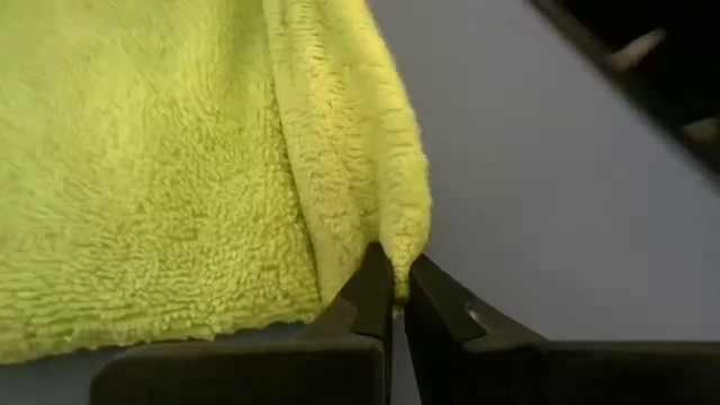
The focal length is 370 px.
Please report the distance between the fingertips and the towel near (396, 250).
It measures 1.2 cm.
